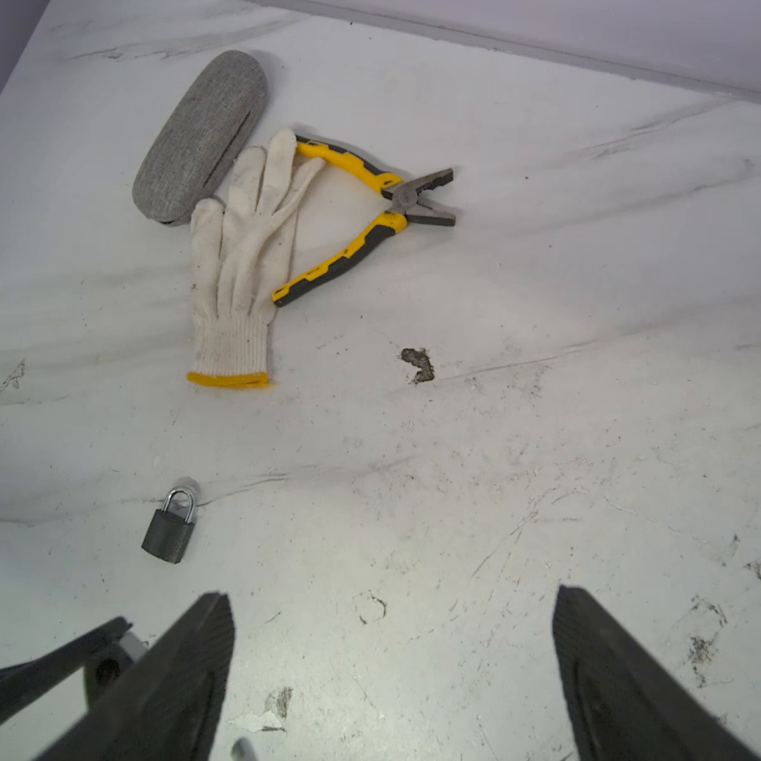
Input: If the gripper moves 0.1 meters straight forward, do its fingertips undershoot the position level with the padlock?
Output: Yes.
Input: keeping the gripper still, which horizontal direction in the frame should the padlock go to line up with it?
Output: Right.
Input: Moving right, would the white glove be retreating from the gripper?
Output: No.
